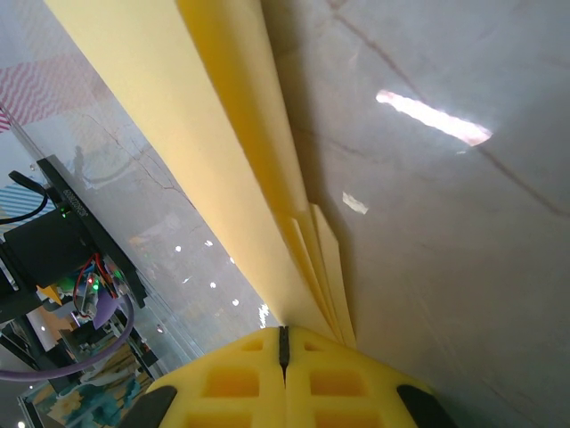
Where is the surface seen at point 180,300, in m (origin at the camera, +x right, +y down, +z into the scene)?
(-0.059, 0.049, 0.204)

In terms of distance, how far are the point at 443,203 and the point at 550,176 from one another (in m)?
0.011

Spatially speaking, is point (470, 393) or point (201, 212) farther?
point (201, 212)

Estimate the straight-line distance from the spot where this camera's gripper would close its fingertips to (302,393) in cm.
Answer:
3.3

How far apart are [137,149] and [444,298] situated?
105mm

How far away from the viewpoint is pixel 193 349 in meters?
0.267

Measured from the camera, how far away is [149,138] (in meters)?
0.089

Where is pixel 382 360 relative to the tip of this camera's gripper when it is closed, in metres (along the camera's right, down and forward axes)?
(0.019, -0.006, -0.023)

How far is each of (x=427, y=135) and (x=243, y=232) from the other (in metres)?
0.047

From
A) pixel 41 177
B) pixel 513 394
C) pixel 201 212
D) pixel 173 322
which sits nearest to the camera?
pixel 513 394

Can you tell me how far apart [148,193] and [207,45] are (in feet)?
0.319

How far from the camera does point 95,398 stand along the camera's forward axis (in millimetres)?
3227

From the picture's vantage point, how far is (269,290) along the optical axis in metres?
0.085

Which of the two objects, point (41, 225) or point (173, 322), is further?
point (41, 225)

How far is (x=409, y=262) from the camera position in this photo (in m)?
0.050

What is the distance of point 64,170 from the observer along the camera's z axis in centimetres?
30.8

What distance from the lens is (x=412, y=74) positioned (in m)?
0.036

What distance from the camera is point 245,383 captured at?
0.071 metres

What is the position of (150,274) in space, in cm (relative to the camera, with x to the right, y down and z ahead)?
(-9.0, 4.0, 24.0)

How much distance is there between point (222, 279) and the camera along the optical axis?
0.122m

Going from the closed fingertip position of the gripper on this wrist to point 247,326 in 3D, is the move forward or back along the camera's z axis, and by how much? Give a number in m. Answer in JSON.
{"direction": "forward", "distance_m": 0.037}

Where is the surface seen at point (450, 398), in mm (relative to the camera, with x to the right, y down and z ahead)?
(29, 31, 60)

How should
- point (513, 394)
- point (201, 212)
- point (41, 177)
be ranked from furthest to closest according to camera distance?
point (41, 177) → point (201, 212) → point (513, 394)

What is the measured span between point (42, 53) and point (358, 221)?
0.165m

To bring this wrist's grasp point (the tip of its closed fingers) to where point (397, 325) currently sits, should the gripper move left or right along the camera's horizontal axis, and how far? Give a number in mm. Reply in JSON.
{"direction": "right", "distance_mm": 19}

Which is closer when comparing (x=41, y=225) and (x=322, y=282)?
(x=322, y=282)
